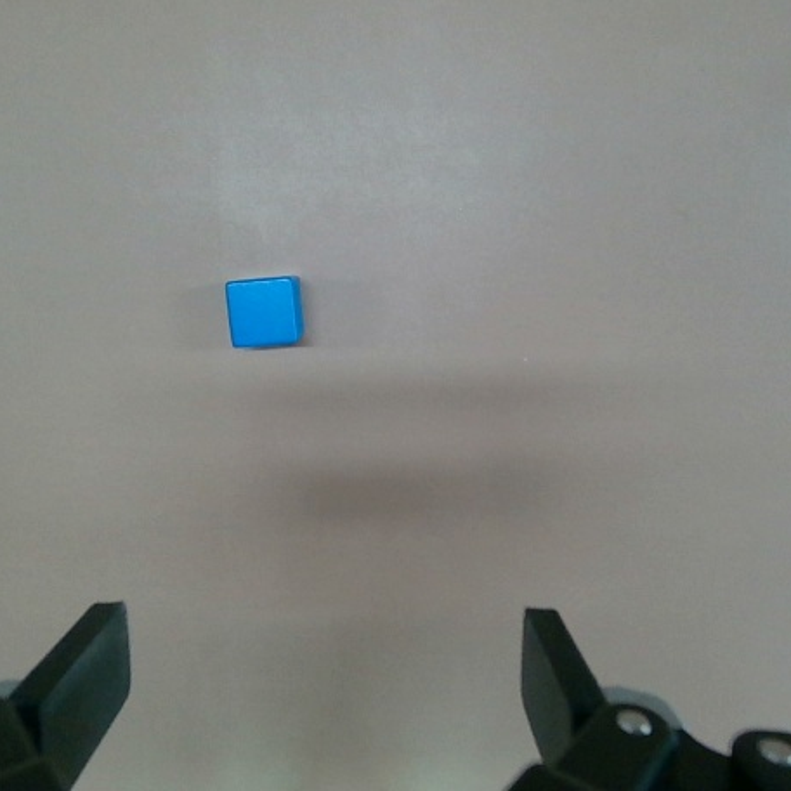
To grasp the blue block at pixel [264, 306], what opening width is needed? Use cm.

5.3 centimeters

